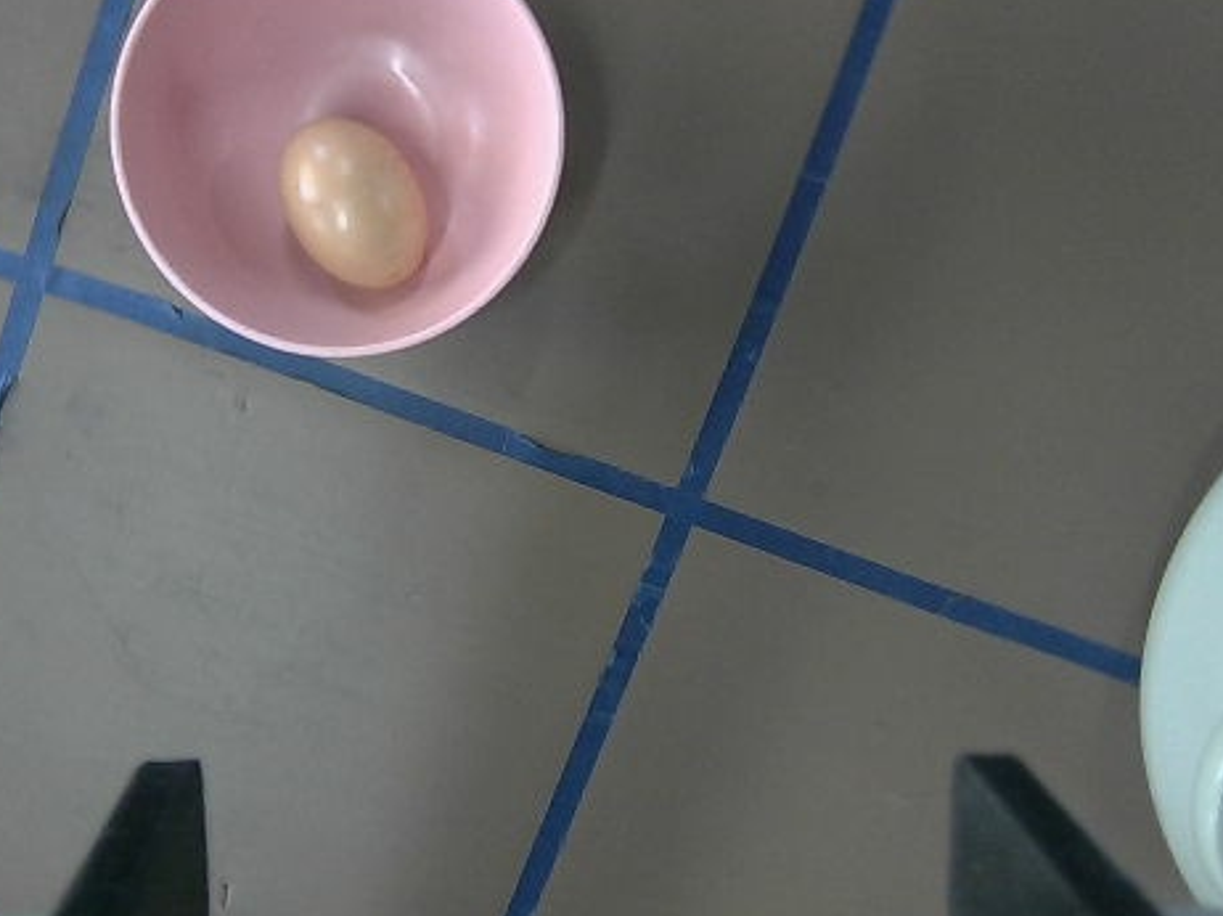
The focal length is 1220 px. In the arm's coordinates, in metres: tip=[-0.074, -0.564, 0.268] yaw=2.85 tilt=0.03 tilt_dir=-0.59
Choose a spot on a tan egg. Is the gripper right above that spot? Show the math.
Tan egg: pixel (348, 183)
Going straight down, the gripper lands at: (531, 438)
Error right in the picture ≈ -0.056 m
Error up in the picture ≈ 0.086 m
Picture right, in the arm's axes = (cos(yaw), sin(yaw)) = (cos(2.85), sin(2.85)) = (-0.958, 0.287)
Picture up, in the arm's axes = (-sin(yaw), cos(yaw)) = (-0.287, -0.958)
Move = error right × picture right + error up × picture up = -0.056 × (-0.958, 0.287) + 0.086 × (-0.287, -0.958) = (0.029, -0.098) m
Target = tip + move = (-0.074, -0.564) + (0.029, -0.098) = (-0.045, -0.662) m
Distance to move = √(0.029² + (-0.098)²) = 0.102 m
Lined up (within 0.02 m)? 0.102 ≥ 0.02, so no
